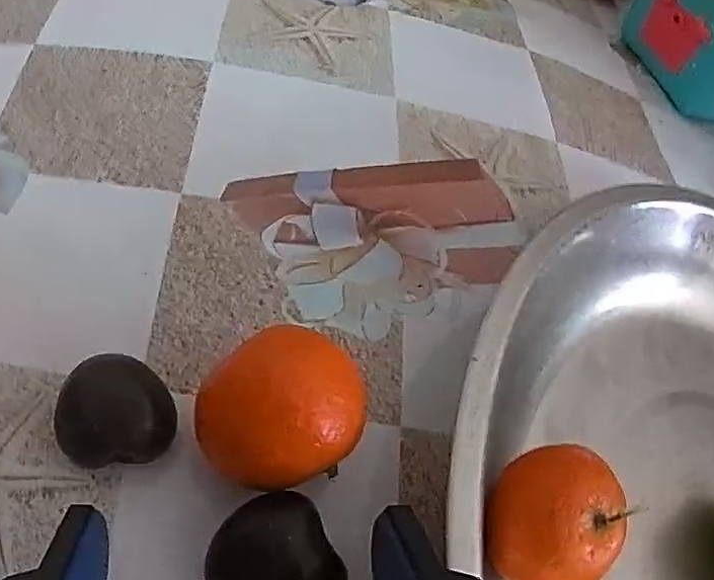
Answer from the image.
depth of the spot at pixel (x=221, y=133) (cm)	19.0
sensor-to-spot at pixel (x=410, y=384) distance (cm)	16.3
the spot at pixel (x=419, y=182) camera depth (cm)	20.2
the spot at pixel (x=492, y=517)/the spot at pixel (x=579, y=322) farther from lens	spot at pixel (x=579, y=322)
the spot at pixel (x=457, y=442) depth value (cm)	12.2
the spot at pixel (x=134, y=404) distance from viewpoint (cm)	12.2
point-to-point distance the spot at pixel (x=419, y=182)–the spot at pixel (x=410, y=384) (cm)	7.1
